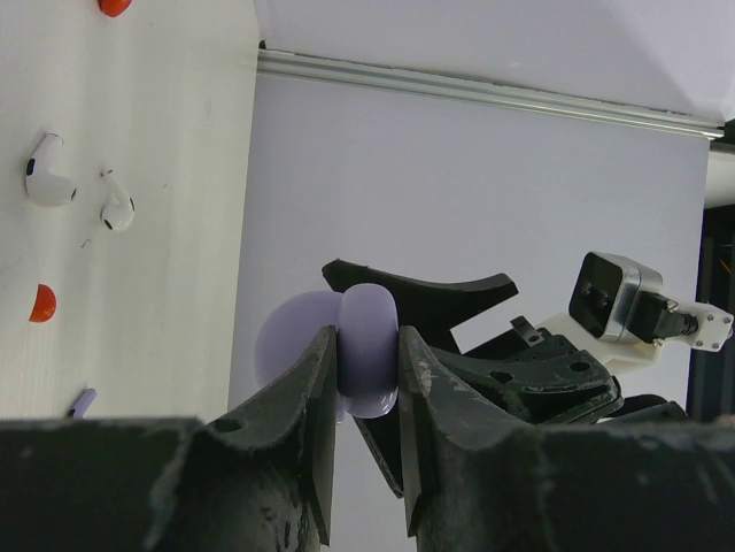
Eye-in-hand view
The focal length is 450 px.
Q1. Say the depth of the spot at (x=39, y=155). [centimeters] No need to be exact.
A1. Its depth is about 18 centimeters.

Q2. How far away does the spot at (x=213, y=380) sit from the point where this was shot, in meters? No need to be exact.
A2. 0.58 meters or so.

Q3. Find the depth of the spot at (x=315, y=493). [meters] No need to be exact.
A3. I'd say 0.08 meters.

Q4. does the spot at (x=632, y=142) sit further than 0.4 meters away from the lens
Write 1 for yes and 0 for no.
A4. 1

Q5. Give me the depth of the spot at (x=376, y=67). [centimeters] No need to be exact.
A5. Depth: 80 centimeters.

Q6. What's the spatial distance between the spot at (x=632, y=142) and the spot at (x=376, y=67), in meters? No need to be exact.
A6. Somewhere around 0.53 meters.

